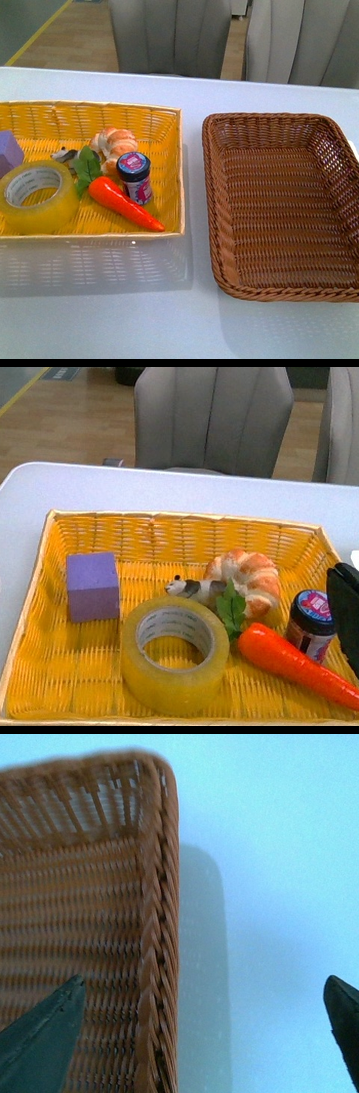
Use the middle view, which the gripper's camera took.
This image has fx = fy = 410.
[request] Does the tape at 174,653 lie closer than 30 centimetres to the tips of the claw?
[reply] No.
